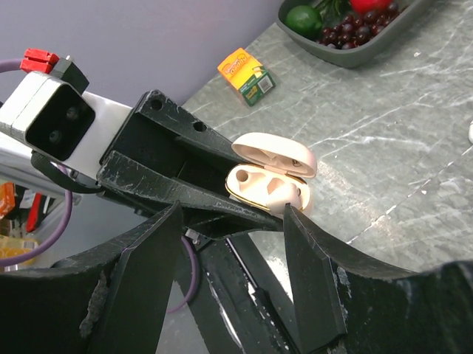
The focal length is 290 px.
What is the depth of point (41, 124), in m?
0.162
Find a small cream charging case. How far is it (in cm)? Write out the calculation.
Position in the image: (281, 160)
Edges: (265, 210), (278, 136)
Size in pixels = √((278 − 265)² + (210 − 136)²) = 75 px
Real size ≈ 4.3 cm
Distance from the camera = focal length × real size / size in pixels = 290 × 4.3 / 75 = 16.6 cm
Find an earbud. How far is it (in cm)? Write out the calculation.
Position in the image: (288, 193)
Edges: (266, 204), (299, 194)
Size in pixels = √((299 − 266)² + (204 − 194)²) = 34 px
Real size ≈ 1.9 cm
Distance from the camera = focal length × real size / size in pixels = 290 × 1.9 / 34 = 16.2 cm
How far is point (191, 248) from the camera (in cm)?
53.3
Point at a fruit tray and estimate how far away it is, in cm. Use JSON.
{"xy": [345, 58], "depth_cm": 52.0}
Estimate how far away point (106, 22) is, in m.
0.564
